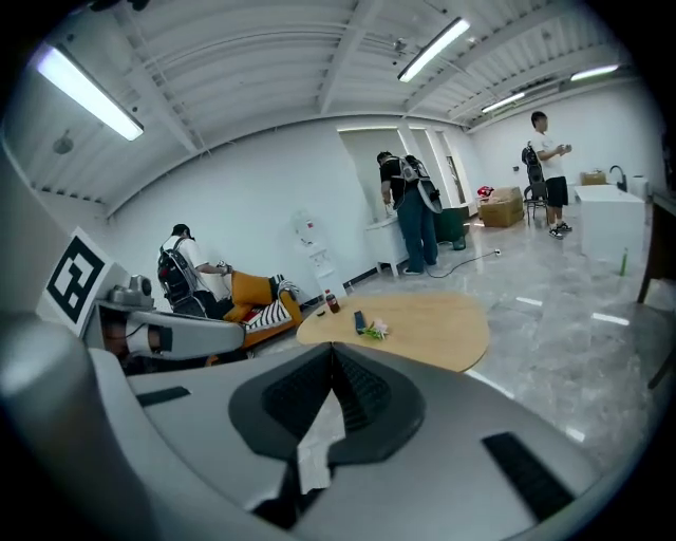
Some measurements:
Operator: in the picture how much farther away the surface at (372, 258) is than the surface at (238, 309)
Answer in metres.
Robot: Roughly 1.09 meters farther from the camera.
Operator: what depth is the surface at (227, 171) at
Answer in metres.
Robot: 1.79 meters, roughly.
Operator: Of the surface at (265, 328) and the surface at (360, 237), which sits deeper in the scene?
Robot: The surface at (360, 237), it's more distant.
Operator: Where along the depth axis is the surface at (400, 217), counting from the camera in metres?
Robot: I'd say 1.84 meters.
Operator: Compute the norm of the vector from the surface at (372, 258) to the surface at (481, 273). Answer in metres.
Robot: Roughly 1.60 meters.
